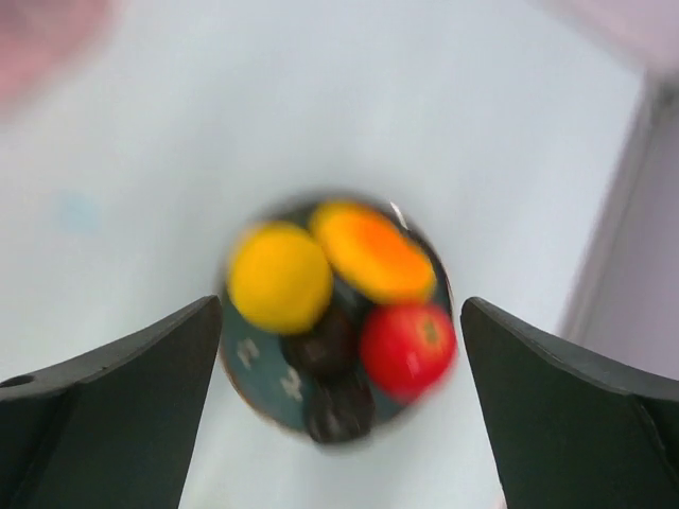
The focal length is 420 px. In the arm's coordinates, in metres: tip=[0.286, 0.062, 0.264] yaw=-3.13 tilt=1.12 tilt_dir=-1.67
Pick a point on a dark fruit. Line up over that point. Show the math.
Dark fruit: at (341, 408)
Going straight down, the gripper lands at: (295, 327)
Gap right in the picture ≈ 0.041 m
Gap up in the picture ≈ -0.062 m
Picture right, in the arm's axes = (cos(yaw), sin(yaw)) = (cos(-3.13), sin(-3.13)) = (-1.000, -0.012)
Picture up, in the arm's axes = (-sin(yaw), cos(yaw)) = (0.012, -1.000)
Move = gap right · picture right + gap up · picture up = 0.041 · (-1.000, -0.012) + (-0.062) · (0.012, -1.000) = (-0.042, 0.062) m
Goal = tip + move = (0.286, 0.062) + (-0.042, 0.062) = (0.244, 0.124) m
Distance to move = √((-0.042)² + 0.062²) = 0.075 m
Lined up to begin with (within 0.02 m)? 0.075 ≥ 0.02, so no
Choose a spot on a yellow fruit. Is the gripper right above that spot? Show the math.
Yellow fruit: at (279, 275)
Going straight down, the gripper lands at: (295, 327)
Gap right in the picture ≈ -0.014 m
Gap up in the picture ≈ 0.036 m
Picture right, in the arm's axes = (cos(yaw), sin(yaw)) = (cos(-3.13), sin(-3.13)) = (-1.000, -0.012)
Picture up, in the arm's axes = (-sin(yaw), cos(yaw)) = (0.012, -1.000)
Move = gap right · picture right + gap up · picture up = -0.014 · (-1.000, -0.012) + 0.036 · (0.012, -1.000) = (0.014, -0.036) m
Goal = tip + move = (0.286, 0.062) + (0.014, -0.036) = (0.300, 0.026) m
Distance to move = √(0.014² + (-0.036)²) = 0.039 m
Lined up (within 0.02 m)? 0.039 ≥ 0.02, so no
